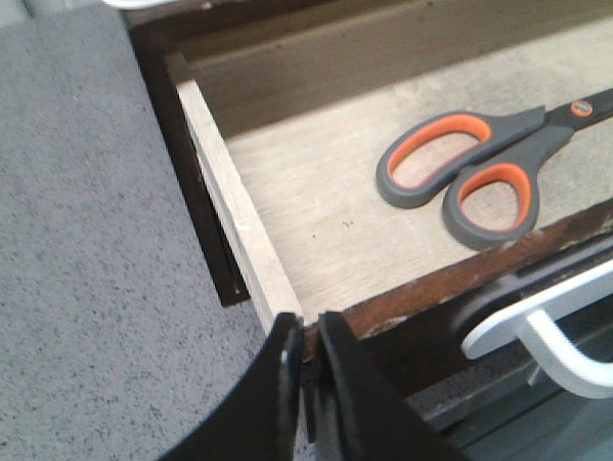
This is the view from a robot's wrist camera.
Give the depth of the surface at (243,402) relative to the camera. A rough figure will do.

8 centimetres

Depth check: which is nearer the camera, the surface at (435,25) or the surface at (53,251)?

The surface at (435,25)

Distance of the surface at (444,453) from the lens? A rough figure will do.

7 centimetres

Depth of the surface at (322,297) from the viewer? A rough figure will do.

22 centimetres

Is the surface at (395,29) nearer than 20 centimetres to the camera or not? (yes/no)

No

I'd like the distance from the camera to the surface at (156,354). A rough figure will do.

34 centimetres

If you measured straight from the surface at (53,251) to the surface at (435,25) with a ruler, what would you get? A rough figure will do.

33 centimetres

